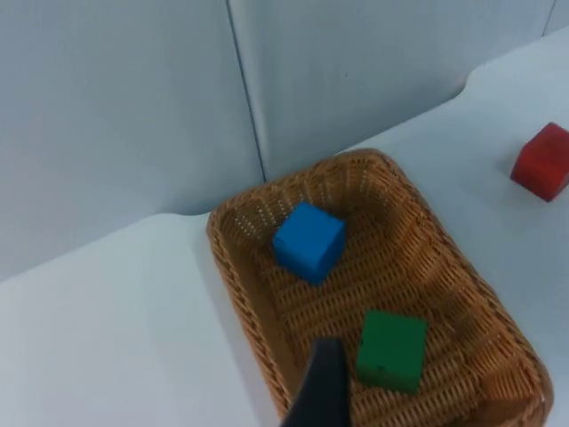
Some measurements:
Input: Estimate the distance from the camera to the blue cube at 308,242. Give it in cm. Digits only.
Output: 49.3
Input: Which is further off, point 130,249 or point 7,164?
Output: point 130,249
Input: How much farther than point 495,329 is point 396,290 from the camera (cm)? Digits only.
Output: 7.9
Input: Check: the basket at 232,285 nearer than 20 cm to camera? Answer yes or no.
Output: No
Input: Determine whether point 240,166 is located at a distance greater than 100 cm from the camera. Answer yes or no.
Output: No
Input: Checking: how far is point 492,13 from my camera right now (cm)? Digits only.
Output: 61.7
